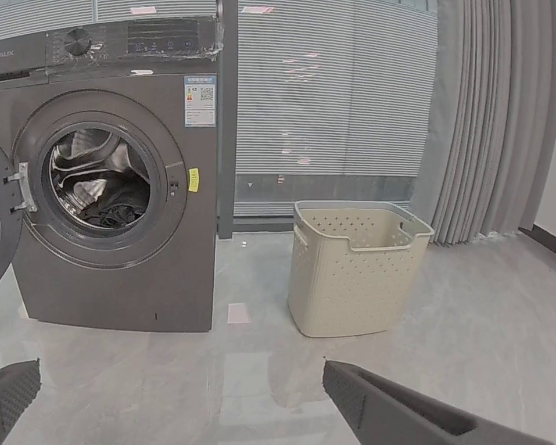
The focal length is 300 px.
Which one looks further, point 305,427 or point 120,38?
point 305,427

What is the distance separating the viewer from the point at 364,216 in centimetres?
104.7

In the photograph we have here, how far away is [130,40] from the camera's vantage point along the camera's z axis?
495mm

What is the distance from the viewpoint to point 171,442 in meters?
0.534

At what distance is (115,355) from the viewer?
2.304 ft

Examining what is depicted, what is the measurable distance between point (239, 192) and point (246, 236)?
221mm

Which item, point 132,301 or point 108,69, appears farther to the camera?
point 132,301

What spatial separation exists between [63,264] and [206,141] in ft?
1.633

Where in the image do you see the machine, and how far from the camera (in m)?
(117,197), 0.754 m

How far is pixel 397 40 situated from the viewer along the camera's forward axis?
4.513 feet

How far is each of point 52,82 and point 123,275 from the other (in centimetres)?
50.7

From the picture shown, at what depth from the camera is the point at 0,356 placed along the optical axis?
56.2cm

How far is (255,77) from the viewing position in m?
1.279

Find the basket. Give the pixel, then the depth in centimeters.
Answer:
[358, 268], 82.1 centimeters

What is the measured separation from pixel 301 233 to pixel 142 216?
0.438m

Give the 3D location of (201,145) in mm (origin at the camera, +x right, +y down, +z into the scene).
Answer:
(-158, -167, 626)

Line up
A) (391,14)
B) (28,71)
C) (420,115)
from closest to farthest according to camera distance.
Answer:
(28,71), (391,14), (420,115)

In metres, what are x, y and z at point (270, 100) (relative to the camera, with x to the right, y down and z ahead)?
(-0.015, -0.550, 1.344)

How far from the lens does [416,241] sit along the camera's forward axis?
0.843m
